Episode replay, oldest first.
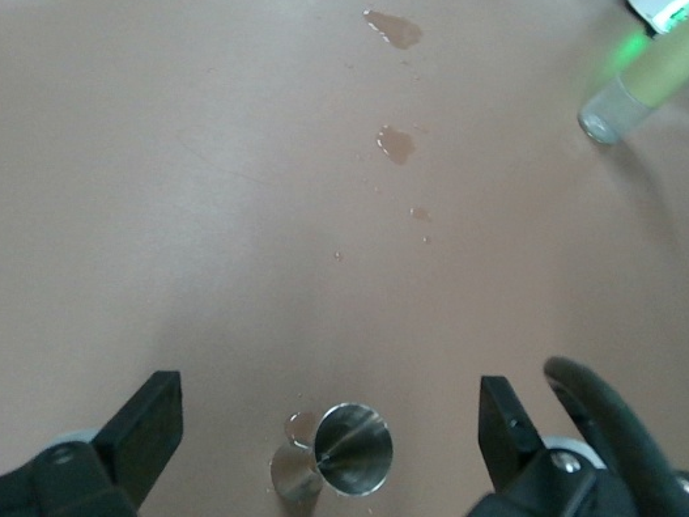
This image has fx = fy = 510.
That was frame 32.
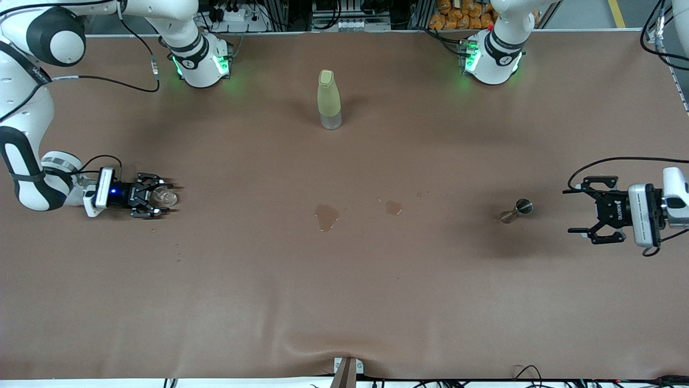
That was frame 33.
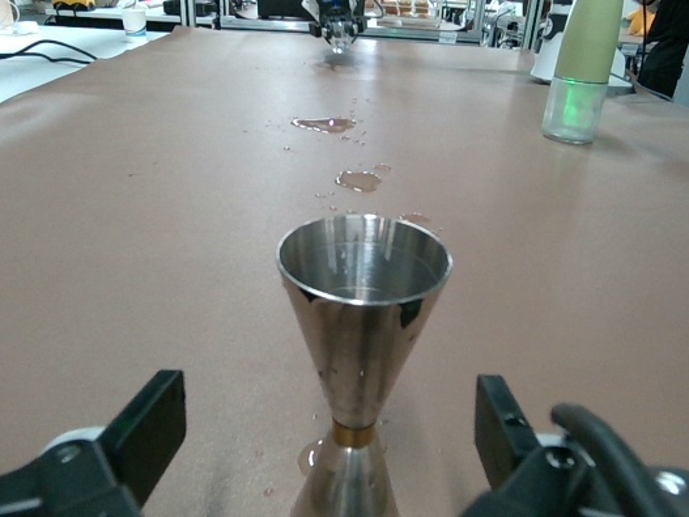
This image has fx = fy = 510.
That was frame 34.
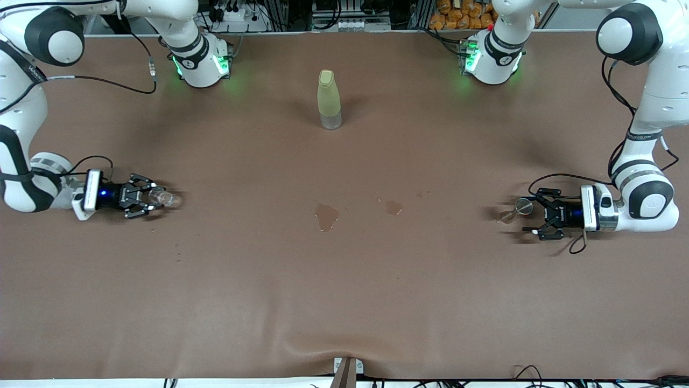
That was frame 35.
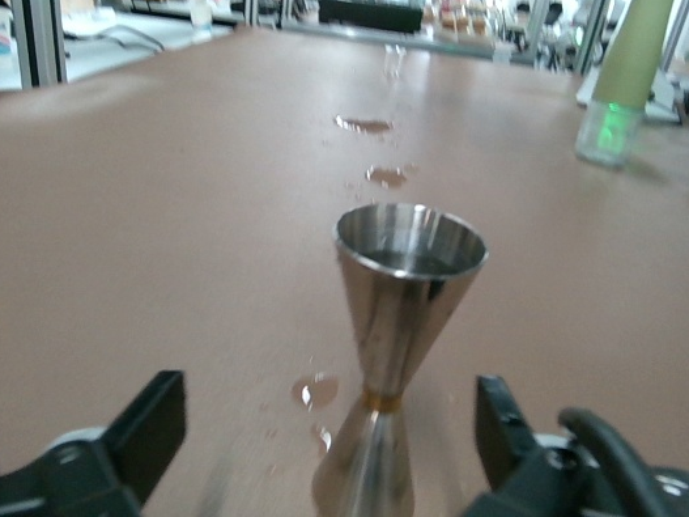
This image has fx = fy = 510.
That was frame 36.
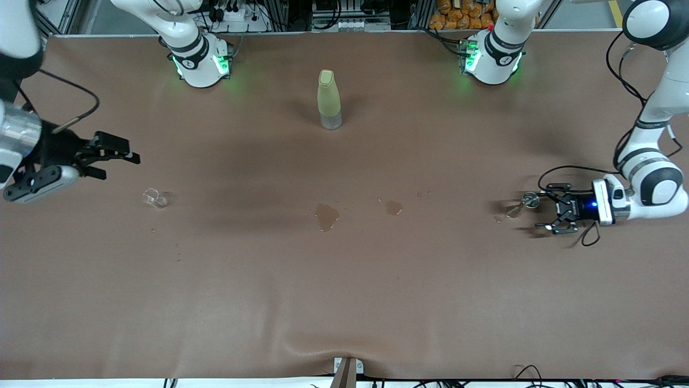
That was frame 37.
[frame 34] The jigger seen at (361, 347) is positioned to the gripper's right.
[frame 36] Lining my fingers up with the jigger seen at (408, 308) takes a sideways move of 2.4 cm to the right.
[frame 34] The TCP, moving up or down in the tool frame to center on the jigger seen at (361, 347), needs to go 3.1 cm up.
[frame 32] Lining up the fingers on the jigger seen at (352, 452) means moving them 0.4 cm to the right and 9.1 cm down.
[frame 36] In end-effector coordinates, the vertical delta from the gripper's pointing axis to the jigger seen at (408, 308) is 3.4 cm up.
